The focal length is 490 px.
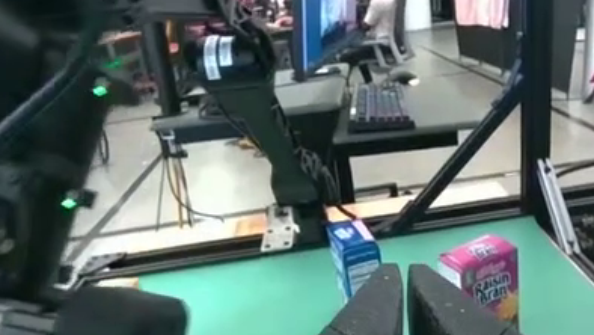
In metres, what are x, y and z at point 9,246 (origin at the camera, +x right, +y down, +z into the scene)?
(-0.127, 0.036, 0.232)

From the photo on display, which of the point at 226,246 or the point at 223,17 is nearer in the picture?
the point at 223,17

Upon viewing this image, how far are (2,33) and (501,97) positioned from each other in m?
0.64

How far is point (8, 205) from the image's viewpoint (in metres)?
0.23

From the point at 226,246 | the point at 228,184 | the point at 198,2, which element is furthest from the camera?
the point at 228,184

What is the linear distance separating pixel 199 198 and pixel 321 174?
277.3 centimetres

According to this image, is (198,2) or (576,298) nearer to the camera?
(198,2)

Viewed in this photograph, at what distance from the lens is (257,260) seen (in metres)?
0.78

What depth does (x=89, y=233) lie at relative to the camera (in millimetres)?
3314

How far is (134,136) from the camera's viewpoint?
526.9 centimetres

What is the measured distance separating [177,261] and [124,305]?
0.61 meters

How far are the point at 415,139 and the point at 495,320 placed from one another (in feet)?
3.58

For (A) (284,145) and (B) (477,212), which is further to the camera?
(B) (477,212)

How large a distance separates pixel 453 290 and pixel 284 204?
0.68 m

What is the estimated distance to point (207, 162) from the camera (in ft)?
13.66

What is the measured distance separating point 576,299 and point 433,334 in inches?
22.99

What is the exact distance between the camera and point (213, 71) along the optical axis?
1.723 feet

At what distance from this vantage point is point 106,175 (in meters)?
4.27

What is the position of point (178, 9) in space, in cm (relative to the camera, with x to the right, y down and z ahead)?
(-8.7, -11.8, 39.1)

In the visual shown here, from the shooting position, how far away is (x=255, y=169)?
3.78 meters

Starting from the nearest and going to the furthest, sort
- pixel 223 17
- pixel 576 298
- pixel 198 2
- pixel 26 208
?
pixel 26 208
pixel 198 2
pixel 223 17
pixel 576 298

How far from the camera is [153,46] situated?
121.9 cm

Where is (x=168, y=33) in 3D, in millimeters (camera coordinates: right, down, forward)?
(-300, -314, 1230)
